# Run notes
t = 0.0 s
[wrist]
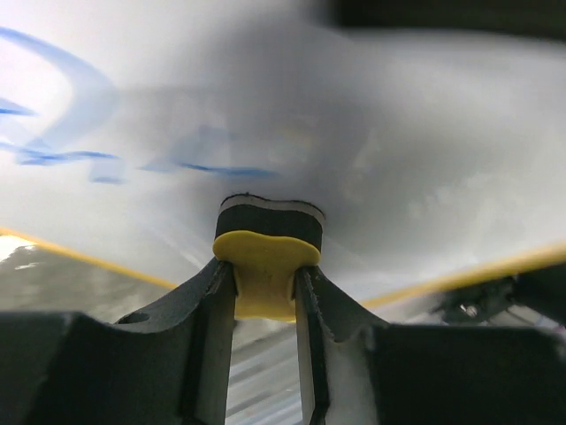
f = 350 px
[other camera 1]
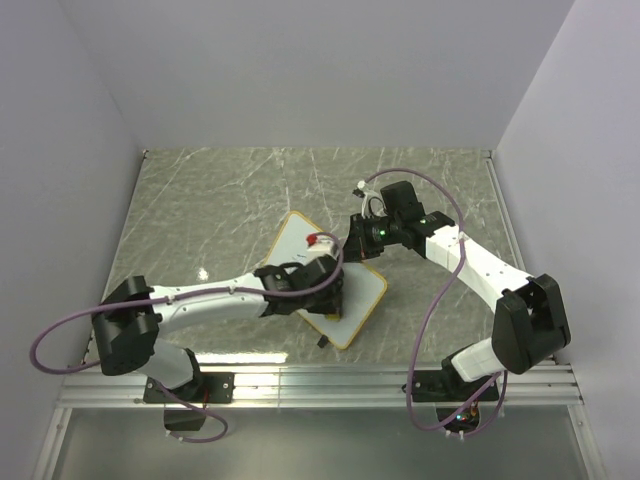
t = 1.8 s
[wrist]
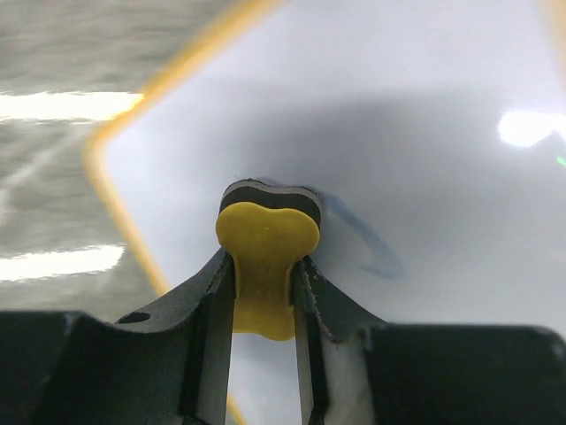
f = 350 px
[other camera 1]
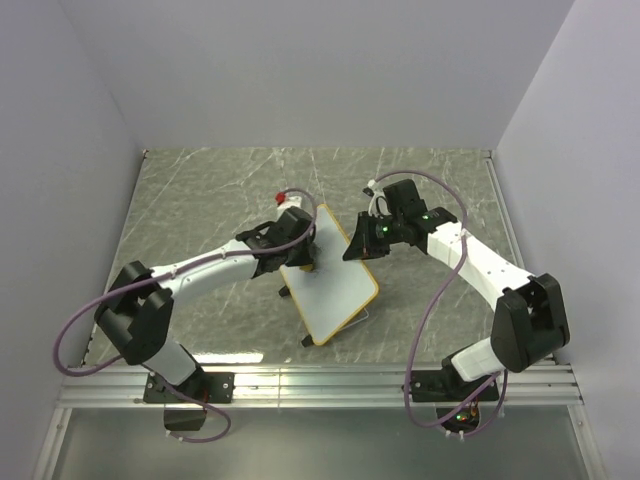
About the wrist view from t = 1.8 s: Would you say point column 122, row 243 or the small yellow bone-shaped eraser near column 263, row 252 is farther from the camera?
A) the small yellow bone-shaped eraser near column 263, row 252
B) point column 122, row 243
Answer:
B
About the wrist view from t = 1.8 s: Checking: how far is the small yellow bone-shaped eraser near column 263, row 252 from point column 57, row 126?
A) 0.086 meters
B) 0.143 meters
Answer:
B
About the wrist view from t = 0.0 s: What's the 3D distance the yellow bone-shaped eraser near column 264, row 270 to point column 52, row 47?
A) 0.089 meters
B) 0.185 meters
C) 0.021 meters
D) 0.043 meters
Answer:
A
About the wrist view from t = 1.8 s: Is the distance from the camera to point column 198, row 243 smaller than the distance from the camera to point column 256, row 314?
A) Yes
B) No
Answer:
B
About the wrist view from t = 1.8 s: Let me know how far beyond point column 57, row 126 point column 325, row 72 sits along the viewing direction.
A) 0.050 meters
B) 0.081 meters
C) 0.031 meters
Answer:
C
